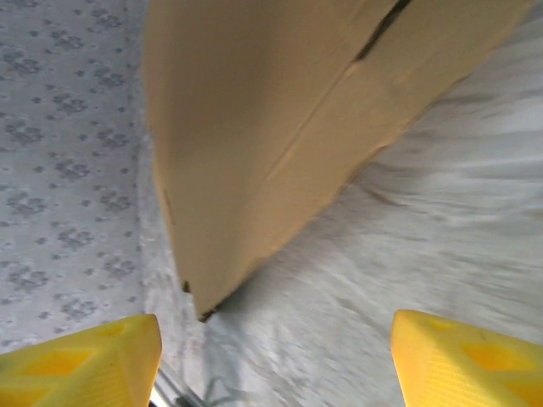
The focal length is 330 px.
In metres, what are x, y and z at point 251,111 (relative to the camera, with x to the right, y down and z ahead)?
(-0.012, -0.051, 0.184)

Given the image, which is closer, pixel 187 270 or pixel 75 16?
pixel 187 270

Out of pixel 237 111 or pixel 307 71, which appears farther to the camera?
pixel 237 111

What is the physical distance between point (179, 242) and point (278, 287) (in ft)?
0.371

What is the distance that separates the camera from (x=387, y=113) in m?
0.112

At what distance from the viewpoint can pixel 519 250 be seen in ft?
0.328

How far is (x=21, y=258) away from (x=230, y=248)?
0.461 meters

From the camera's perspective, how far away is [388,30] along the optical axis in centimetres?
11.1

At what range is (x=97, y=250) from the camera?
55.6 centimetres

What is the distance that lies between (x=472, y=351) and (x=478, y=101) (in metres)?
0.080

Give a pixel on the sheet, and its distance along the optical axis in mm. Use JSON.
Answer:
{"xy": [382, 263], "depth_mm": 144}

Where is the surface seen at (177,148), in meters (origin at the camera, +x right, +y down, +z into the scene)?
(-0.081, -0.047, 0.282)

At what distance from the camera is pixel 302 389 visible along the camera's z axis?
0.195 metres

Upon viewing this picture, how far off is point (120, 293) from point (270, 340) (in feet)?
1.426

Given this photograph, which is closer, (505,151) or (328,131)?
(505,151)

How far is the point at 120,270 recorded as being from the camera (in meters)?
0.570

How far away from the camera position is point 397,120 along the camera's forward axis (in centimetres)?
10.9

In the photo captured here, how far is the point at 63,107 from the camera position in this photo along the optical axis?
55.8cm
